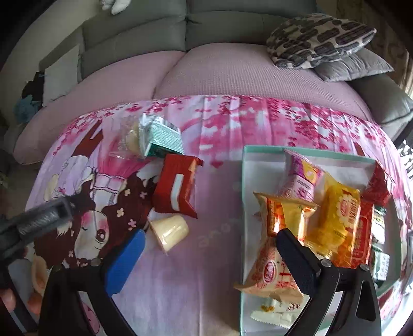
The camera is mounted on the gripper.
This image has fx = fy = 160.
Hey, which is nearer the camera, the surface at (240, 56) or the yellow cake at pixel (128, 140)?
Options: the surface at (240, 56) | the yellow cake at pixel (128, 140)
the yellow cake at pixel (128, 140)
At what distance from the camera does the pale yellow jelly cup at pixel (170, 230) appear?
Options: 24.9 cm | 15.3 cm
15.3 cm
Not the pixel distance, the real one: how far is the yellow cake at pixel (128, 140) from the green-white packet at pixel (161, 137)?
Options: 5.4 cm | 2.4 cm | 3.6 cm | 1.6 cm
5.4 cm
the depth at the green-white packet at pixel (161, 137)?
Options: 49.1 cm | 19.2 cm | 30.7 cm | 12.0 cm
19.2 cm
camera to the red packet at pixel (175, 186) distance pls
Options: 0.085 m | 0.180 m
0.180 m
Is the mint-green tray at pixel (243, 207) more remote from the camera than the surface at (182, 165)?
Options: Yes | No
No
